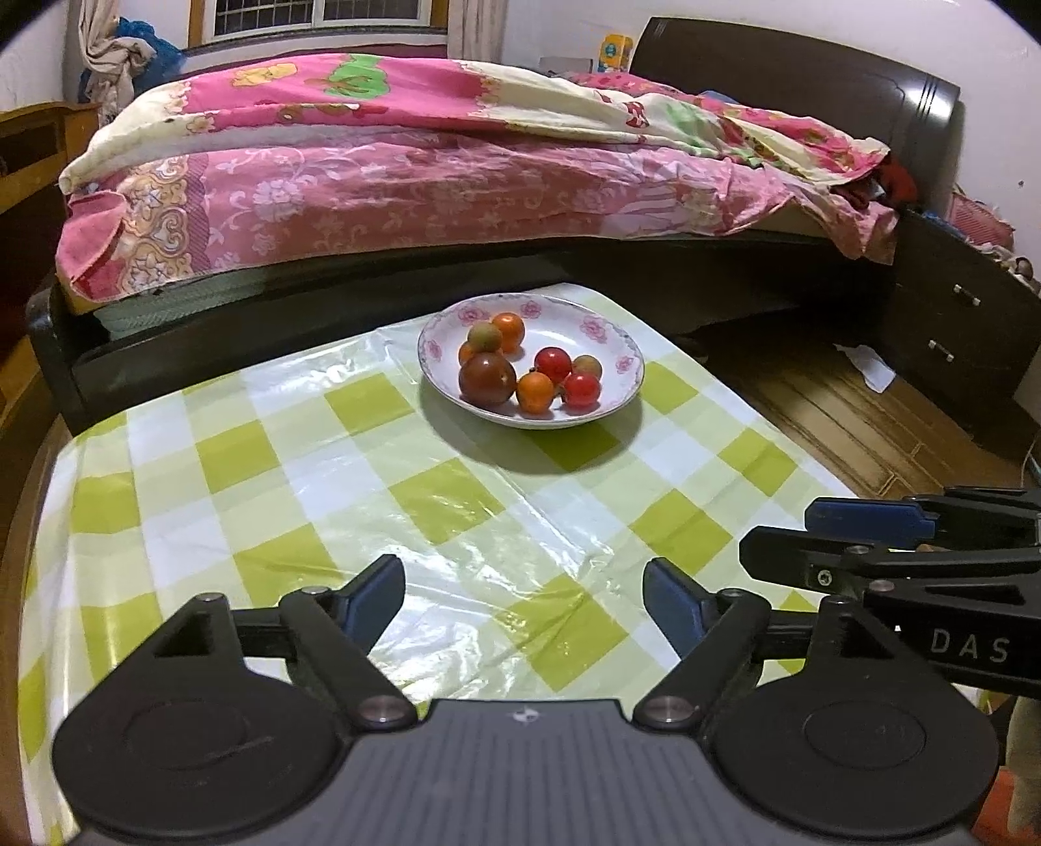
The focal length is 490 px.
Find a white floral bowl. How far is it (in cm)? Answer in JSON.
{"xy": [554, 321], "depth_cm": 44.1}
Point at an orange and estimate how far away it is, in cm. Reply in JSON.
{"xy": [537, 392], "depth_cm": 34.9}
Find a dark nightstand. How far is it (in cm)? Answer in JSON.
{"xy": [930, 327], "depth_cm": 100.3}
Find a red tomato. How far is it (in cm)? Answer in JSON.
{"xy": [554, 362], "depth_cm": 37.7}
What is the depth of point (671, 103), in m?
0.625
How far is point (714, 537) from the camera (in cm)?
30.5
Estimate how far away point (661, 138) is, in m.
0.544
